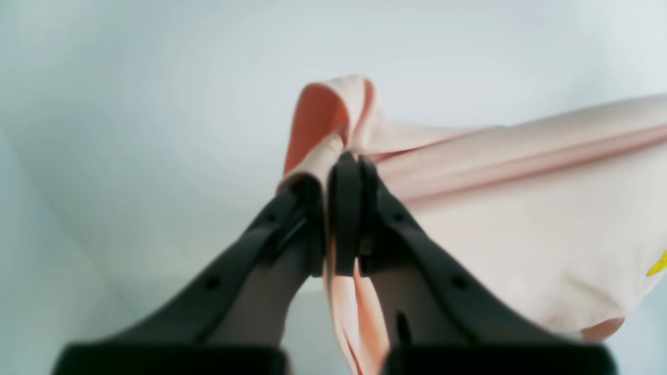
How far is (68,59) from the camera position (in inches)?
19.17

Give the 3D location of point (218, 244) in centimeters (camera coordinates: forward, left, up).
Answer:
(68.8, 29.4, -13.0)

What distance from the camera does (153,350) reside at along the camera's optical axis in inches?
1.55

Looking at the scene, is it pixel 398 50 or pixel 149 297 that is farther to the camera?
pixel 149 297

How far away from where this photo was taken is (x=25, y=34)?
0.463 m

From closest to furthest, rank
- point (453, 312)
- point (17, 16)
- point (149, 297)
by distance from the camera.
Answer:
point (453, 312) → point (17, 16) → point (149, 297)

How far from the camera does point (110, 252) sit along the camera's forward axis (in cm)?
68.3

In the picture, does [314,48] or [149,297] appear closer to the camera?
[314,48]

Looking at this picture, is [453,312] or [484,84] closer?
[453,312]

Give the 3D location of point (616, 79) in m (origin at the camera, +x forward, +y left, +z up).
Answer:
(0.549, -0.548, 0.220)

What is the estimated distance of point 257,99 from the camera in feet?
1.757

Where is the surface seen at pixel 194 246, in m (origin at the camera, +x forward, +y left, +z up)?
(0.688, 0.352, -0.137)

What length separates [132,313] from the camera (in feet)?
2.458

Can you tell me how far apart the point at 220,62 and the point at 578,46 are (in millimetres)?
658

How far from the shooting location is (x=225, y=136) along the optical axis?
56.6cm

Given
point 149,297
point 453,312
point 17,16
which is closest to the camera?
point 453,312

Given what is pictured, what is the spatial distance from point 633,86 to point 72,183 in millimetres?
1176

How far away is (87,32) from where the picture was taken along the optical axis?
46.9 centimetres

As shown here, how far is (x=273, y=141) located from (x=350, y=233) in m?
0.509

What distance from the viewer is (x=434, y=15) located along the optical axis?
48.5 centimetres

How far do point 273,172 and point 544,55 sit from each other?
1.875ft

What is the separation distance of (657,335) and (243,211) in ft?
2.738

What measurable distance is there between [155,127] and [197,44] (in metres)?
0.183
